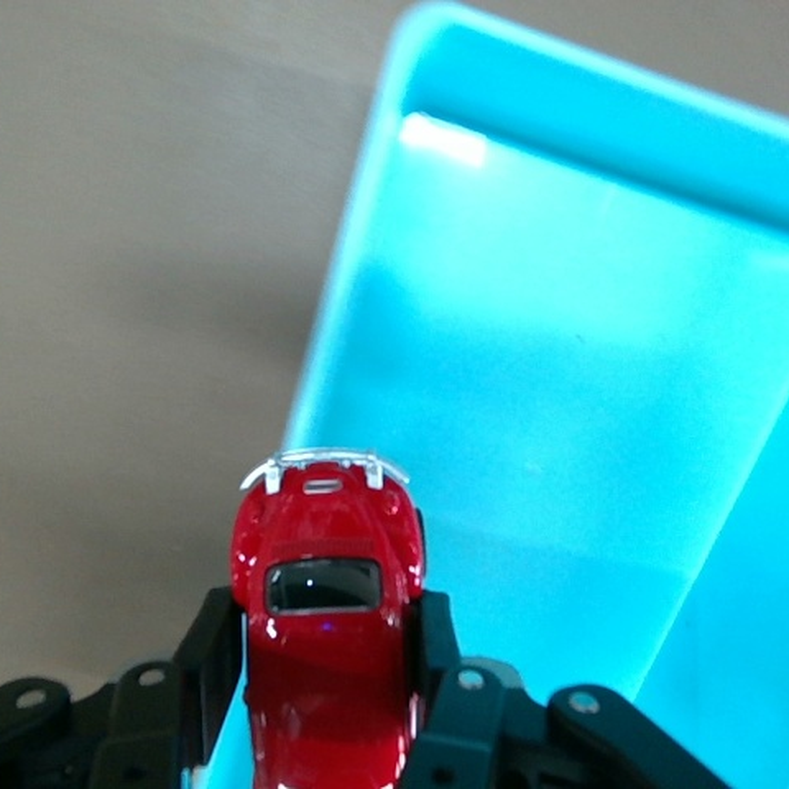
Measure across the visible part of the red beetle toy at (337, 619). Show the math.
Actual size ≈ 3.4 cm
Opposite edges: (246, 620), (413, 619)
Apparent size = sqrt((413 - 246)^2 + (620 - 619)^2) = 167 px
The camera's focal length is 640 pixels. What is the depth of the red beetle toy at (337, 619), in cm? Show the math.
Distance = focal length * actual size / apparent size = 640 * 3.4 / 167 = 13.0 cm
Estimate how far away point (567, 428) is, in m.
0.30
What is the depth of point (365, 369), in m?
0.29
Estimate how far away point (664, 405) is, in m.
0.30
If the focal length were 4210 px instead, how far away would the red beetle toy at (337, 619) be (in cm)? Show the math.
Distance = focal length * actual size / apparent size = 4210 * 3.4 / 167 = 85.7 cm
